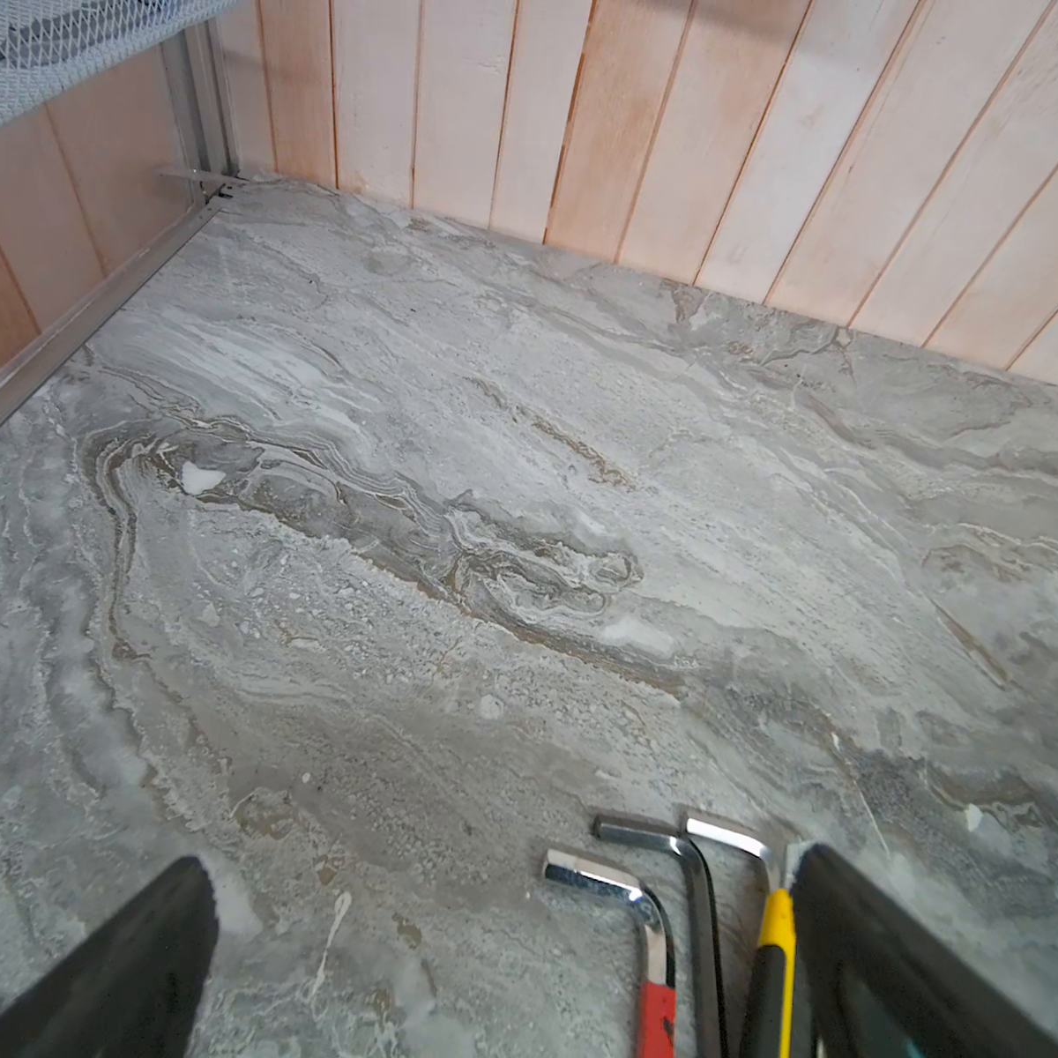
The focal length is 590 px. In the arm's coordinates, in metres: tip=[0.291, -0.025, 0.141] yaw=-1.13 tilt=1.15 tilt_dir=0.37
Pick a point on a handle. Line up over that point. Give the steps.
Handle: pixel (768, 1023)
Going straight down, the gripper lands at: (436, 979)
Gap right in the picture ≈ 0.106 m
Gap up in the picture ≈ -0.012 m
Picture right, in the arm's axes = (cos(yaw), sin(yaw)) = (cos(-1.13), sin(-1.13)) = (0.427, -0.904)
Picture up, in the arm's axes = (-sin(yaw), cos(yaw)) = (0.904, 0.427)
Move = gap right × picture right + gap up × picture up = 0.106 × (0.427, -0.904) + (-0.012) × (0.904, 0.427) = (0.034, -0.101) m
Target = tip + move = (0.291, -0.025) + (0.034, -0.101) = (0.325, -0.126) m
Length of the move = √(0.034² + (-0.101)²) = 0.107 m
Lined up before moving (within 0.02 m)? 0.107 ≥ 0.02, so no
